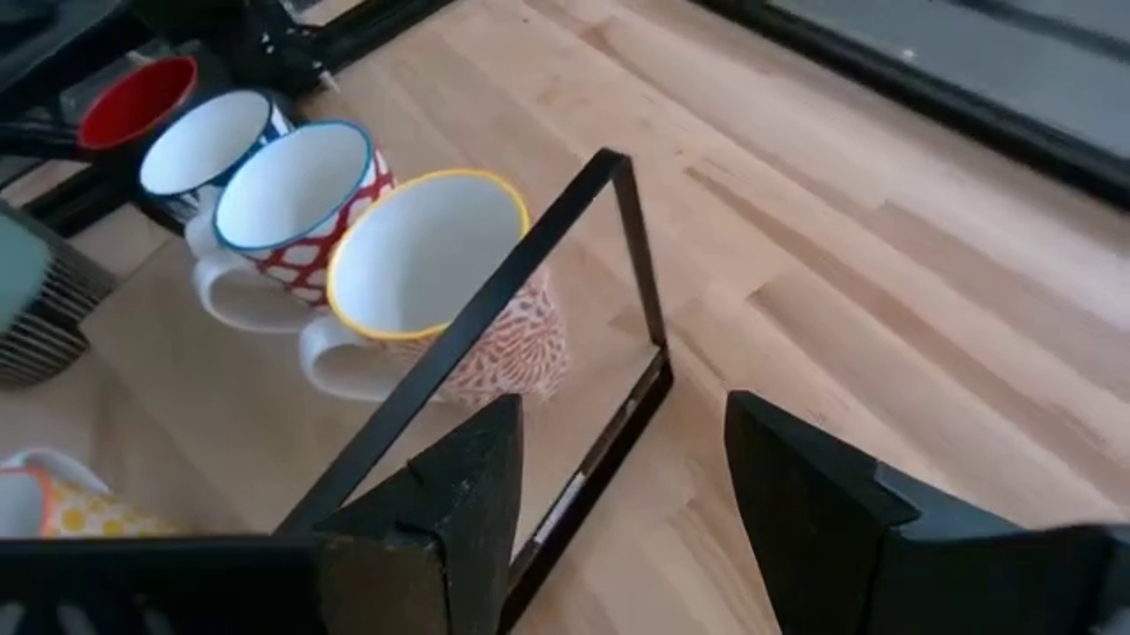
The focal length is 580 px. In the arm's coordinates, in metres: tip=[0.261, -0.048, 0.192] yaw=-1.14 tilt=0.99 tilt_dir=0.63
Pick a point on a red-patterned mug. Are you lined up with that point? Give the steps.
Red-patterned mug: at (315, 177)
Spot straight below the gripper: (719, 595)
Gap right in the picture ≈ -0.161 m
Gap up in the picture ≈ 0.172 m
Picture right, in the arm's axes = (cos(yaw), sin(yaw)) = (cos(-1.14), sin(-1.14)) = (0.418, -0.909)
Picture up, in the arm's axes = (-sin(yaw), cos(yaw)) = (0.909, 0.418)
Move = gap right × picture right + gap up × picture up = -0.161 × (0.418, -0.909) + 0.172 × (0.909, 0.418) = (0.089, 0.218) m
Target = tip + move = (0.261, -0.048) + (0.089, 0.218) = (0.350, 0.170) m
Distance to move = √(0.089² + 0.218²) = 0.235 m
Lined up (within 0.02 m)? 0.235 ≥ 0.02, so no
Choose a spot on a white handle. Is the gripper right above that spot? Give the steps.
White handle: at (244, 298)
Spot straight below the gripper: (719, 595)
Gap right in the picture ≈ -0.203 m
Gap up in the picture ≈ 0.121 m
Picture right, in the arm's axes = (cos(yaw), sin(yaw)) = (cos(-1.14), sin(-1.14)) = (0.418, -0.909)
Picture up, in the arm's axes = (-sin(yaw), cos(yaw)) = (0.909, 0.418)
Move = gap right × picture right + gap up × picture up = -0.203 × (0.418, -0.909) + 0.121 × (0.909, 0.418) = (0.025, 0.235) m
Target = tip + move = (0.261, -0.048) + (0.025, 0.235) = (0.286, 0.187) m
Distance to move = √(0.025² + 0.235²) = 0.236 m
Lined up (within 0.02 m)? 0.236 ≥ 0.02, so no
